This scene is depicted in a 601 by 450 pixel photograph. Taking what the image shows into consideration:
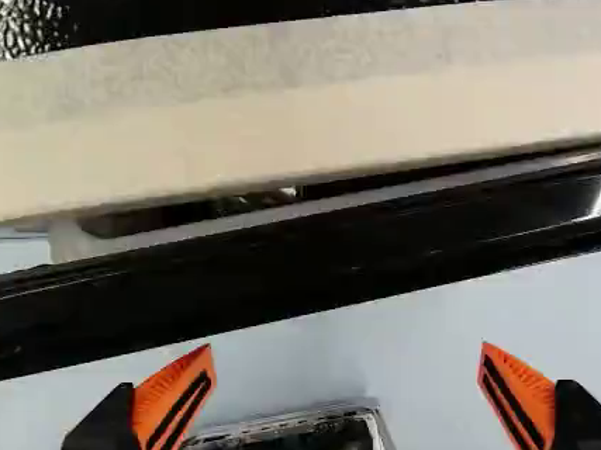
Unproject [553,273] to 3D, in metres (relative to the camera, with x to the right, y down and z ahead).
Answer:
(0.756, 0.140, 0.912)

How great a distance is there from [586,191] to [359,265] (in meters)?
0.094

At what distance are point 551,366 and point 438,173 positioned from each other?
1.147 metres

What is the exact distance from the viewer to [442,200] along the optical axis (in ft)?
0.414

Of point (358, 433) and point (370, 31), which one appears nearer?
point (370, 31)

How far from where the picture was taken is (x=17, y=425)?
0.890m

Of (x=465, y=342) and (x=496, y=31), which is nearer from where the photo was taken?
(x=496, y=31)

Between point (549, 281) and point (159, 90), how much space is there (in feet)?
3.713

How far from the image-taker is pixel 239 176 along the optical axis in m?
0.124

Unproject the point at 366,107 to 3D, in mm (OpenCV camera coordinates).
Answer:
(23, -40, 123)

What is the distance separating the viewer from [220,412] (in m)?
0.894

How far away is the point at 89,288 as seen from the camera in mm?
136

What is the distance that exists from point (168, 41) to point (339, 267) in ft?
0.315

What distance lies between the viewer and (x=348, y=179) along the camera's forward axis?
0.130m

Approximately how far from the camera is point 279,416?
2.867ft

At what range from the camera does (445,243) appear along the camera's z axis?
0.421 ft

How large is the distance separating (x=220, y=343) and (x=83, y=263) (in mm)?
833

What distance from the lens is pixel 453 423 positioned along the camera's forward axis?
88.9 cm

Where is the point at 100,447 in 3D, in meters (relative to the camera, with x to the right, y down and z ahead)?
(-0.065, 0.072, 0.107)

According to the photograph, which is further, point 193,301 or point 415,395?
point 415,395

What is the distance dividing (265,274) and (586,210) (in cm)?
13.1
